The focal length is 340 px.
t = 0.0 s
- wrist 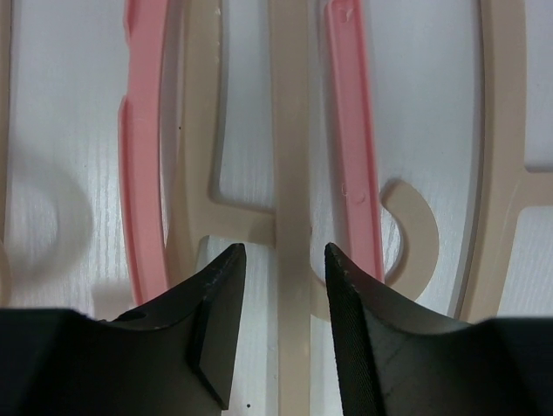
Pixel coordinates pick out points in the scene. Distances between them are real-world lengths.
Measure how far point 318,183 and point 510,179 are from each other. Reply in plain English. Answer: 3.4 inches or so.
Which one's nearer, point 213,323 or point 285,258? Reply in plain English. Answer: It's point 213,323.
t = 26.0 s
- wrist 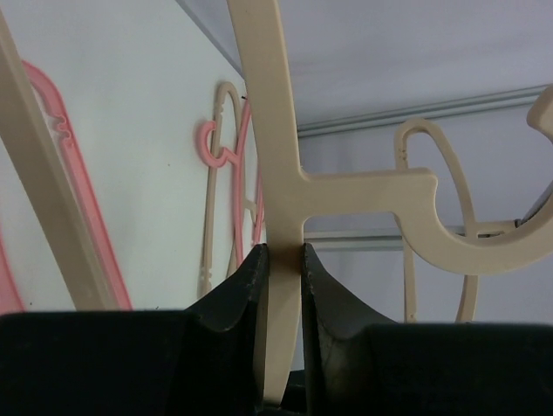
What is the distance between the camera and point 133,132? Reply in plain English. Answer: The camera is 17.0 inches from point 133,132.
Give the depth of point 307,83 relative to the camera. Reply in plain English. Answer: Maybe 30.0 inches.
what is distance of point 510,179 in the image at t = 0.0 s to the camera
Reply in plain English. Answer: Looks like 6.0 inches.
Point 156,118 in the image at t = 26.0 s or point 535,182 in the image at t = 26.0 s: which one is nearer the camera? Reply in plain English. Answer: Point 156,118 in the image at t = 26.0 s is nearer.
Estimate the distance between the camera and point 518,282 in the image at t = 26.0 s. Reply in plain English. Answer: Around 26.7 inches.
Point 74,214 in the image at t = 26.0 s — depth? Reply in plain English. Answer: It's about 5.8 inches away.
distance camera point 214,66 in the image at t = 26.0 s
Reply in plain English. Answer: Around 23.9 inches.
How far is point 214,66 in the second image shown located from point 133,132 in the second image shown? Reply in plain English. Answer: That's roughly 9.6 inches.
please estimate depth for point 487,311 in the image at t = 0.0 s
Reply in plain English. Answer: The camera is 6.6 inches from point 487,311 in the image at t = 0.0 s.
